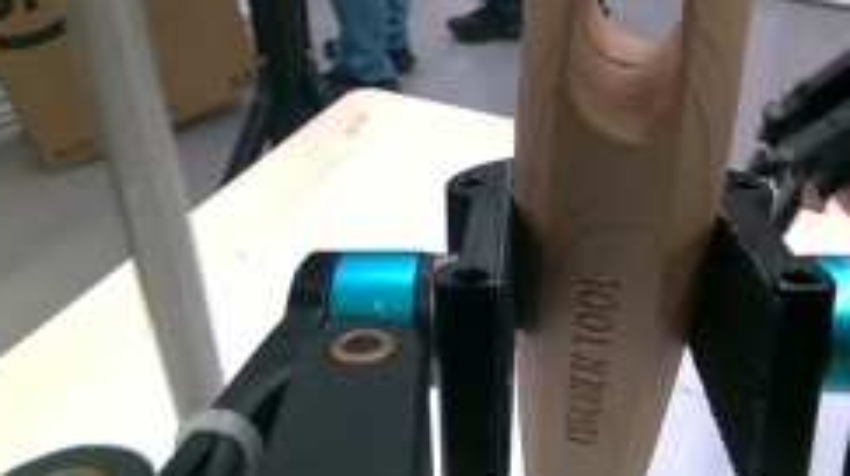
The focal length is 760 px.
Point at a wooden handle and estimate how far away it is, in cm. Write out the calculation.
Location: (627, 103)
Edges: (517, 126), (726, 152)
Span in pixels = sqrt((726 - 517)^2 + (152 - 126)^2) = 211 px
Physical span: about 2.4 cm
Distance from the camera = focal length * physical span / span in pixels = 760 * 2.4 / 211 = 8.6 cm
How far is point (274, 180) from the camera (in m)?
0.619
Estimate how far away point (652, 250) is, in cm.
8.8
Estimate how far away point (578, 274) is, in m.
0.091
